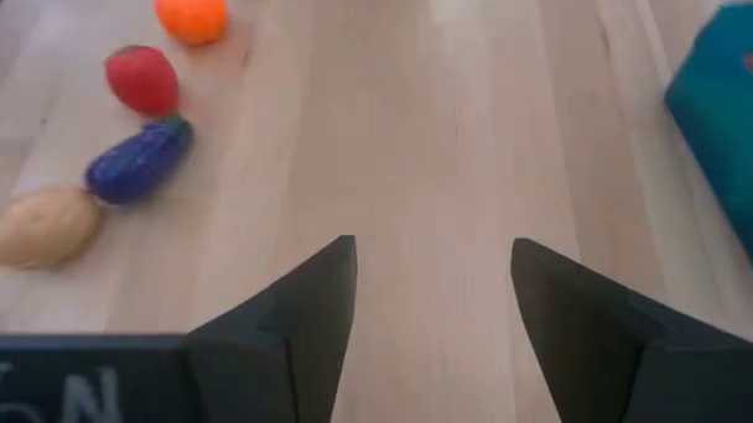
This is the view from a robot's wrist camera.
**If the arm must grab whichever item is horizontally nearer the left edge of the image, which does it take, the orange located at <191, 1> or the tan potato?**
the tan potato

**Sweeping your eyes left to right across the picture, which one do you see second, the tan potato or the orange located at <191, 1>?**
the orange

**To tap the red toy fruit located at <139, 69> on the edge nearest to the gripper, which edge should the gripper aim for, right or left as seen by the camera?**
right

